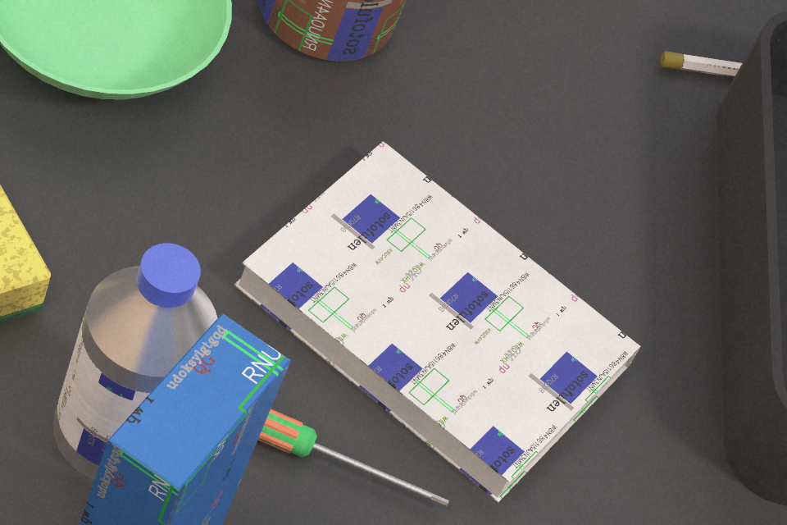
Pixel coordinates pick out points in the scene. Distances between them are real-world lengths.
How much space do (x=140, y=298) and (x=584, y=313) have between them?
1.049 feet

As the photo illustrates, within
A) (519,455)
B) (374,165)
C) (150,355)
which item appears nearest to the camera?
(150,355)

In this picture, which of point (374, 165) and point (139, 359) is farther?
point (374, 165)

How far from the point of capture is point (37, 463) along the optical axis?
4.626 ft

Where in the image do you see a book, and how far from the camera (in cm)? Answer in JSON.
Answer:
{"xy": [438, 318], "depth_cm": 150.7}

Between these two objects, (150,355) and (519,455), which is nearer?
(150,355)

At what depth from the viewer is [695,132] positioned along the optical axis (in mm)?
1675

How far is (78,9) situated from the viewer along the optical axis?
5.234 ft

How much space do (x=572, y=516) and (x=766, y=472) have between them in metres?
0.12

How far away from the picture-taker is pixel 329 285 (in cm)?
150.1

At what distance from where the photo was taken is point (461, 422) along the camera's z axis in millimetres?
1470

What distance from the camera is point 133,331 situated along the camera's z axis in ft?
4.35

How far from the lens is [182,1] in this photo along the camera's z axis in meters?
1.60

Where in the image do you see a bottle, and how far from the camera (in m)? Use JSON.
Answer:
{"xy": [128, 349], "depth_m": 1.327}

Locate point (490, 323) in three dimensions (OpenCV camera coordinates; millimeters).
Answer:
(55, 35, 1515)

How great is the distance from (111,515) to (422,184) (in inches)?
15.31

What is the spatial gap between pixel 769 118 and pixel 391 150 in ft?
0.75

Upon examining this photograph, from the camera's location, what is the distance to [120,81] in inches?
61.84

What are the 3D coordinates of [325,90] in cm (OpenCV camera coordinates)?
(-4.2, -10.4, 161.5)
